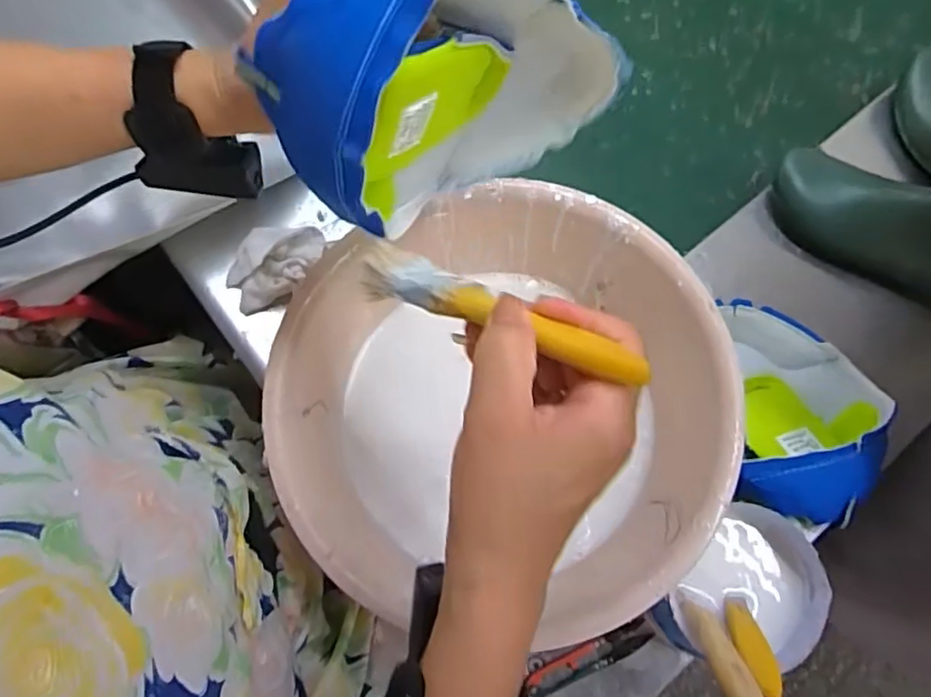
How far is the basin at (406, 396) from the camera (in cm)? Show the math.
Edges: (262, 413), (743, 413)
Real size across the line of sight ≈ 35.5 cm
Size in the image = 743 − 262 = 481 px
Focal length ≈ 630 px
Depth = focal length × real size / size in the image = 630 × 35.5 / 481 = 46.5 cm
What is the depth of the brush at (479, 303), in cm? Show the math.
Edges: (365, 261), (649, 379)
Real size across the line of sight ≈ 14.1 cm
Size in the image = √((649 − 365)² + (379 − 261)²) = 308 px
Depth = focal length × real size / size in the image = 630 × 14.1 / 308 = 28.8 cm
